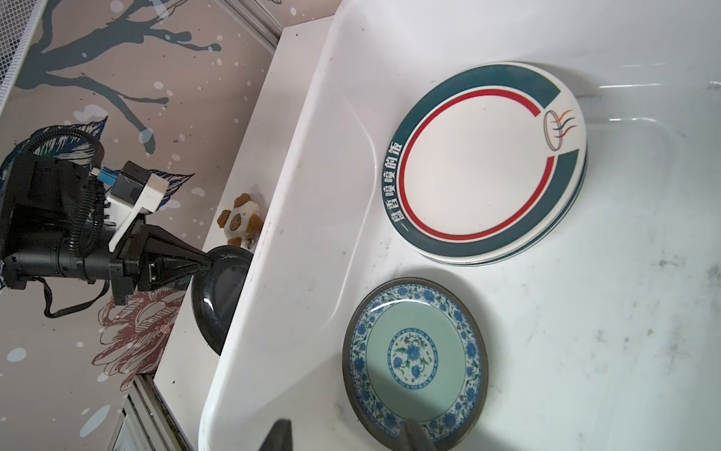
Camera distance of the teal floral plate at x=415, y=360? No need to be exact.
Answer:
about 32 cm
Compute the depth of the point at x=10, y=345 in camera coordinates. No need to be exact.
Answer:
about 50 cm
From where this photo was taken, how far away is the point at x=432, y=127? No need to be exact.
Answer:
about 36 cm
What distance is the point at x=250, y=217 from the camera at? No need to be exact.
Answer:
about 52 cm
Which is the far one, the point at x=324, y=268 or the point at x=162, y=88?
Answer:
the point at x=162, y=88
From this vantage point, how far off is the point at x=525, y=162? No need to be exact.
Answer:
about 30 cm
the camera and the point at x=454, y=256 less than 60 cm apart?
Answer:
yes
